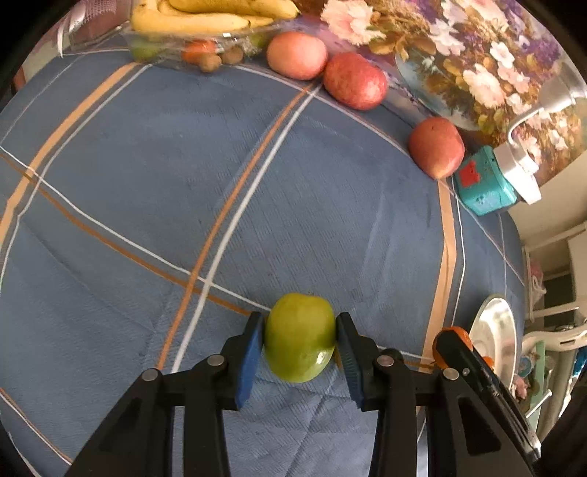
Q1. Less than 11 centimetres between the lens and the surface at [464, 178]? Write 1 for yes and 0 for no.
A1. 0

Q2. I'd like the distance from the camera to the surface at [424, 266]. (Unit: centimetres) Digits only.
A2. 19.2

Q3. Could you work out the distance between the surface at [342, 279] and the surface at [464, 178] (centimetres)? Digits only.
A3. 27.8

